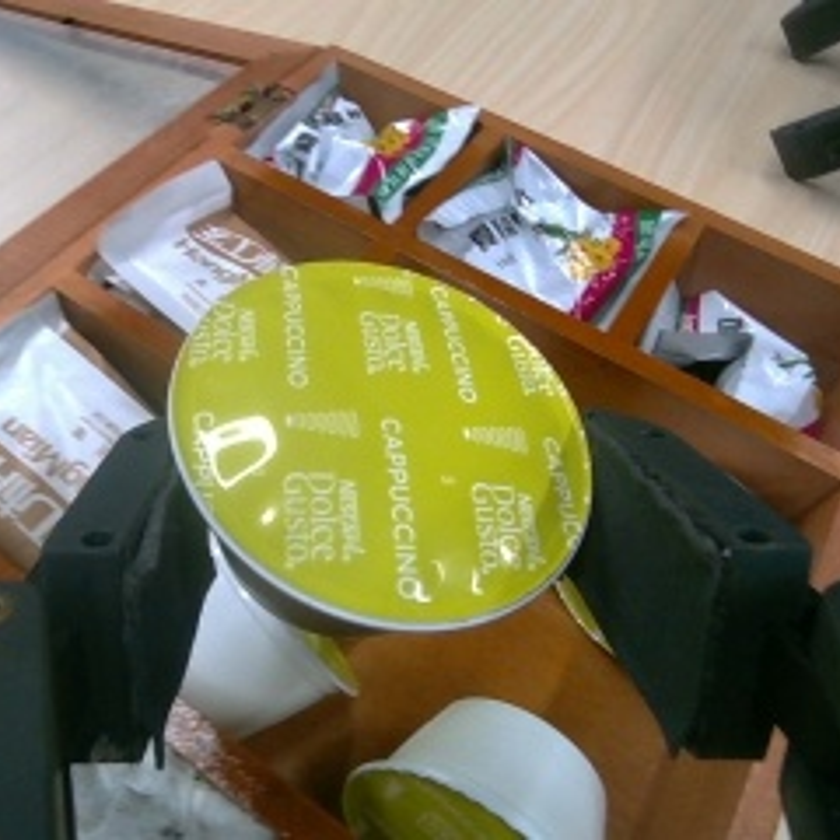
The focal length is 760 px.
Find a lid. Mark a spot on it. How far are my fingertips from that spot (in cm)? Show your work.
Where the fingertips would meet: pixel (383, 470), depth: about 11.4 cm
Lid: pixel (376, 432), depth: about 8.8 cm
Ahead = object depth - fingertip depth = 8.8 - 11.4 = -2.6 cm
Right of the fingertips: about -0.3 cm
Down from the fingertips: about -0.6 cm
Total distance = sqrt(ahead^2 + right^2 + down^2) = sqrt((-2.6)^2 + (-0.3)^2 + (-0.6)^2) = 2.7 cm
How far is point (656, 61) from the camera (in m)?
0.353
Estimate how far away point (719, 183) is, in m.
0.308
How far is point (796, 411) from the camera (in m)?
0.199
